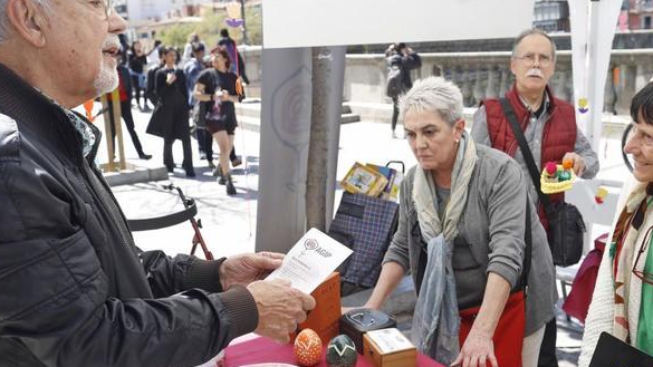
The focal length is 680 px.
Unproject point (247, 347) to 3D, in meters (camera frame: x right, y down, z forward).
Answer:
(-0.29, 0.60, 2.50)

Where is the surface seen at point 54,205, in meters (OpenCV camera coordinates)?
(-0.47, 0.04, 1.22)

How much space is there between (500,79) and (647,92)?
11.5 meters

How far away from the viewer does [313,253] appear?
1976 mm

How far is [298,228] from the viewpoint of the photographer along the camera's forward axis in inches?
201

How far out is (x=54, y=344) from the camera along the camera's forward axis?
1200mm

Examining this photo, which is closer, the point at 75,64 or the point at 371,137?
the point at 75,64

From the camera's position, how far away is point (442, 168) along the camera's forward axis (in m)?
2.62

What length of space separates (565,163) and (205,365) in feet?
7.09

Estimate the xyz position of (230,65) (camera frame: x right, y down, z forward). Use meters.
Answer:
(-1.34, -1.67, 9.77)

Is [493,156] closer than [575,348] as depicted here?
Yes

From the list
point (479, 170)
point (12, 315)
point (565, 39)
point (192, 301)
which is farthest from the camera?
point (565, 39)

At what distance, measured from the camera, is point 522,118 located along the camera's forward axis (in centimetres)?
353

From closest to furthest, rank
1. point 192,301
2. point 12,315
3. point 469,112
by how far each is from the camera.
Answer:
1. point 12,315
2. point 192,301
3. point 469,112

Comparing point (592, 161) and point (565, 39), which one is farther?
point (565, 39)

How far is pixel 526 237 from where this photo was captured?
8.51ft

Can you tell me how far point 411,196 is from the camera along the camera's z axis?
274 centimetres

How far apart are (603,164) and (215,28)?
36575 mm

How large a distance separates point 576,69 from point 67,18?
4785 millimetres

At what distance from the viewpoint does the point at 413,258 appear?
2752 millimetres

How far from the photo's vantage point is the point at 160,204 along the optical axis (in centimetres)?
882

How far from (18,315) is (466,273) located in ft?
5.85

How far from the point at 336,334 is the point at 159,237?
16.8 ft
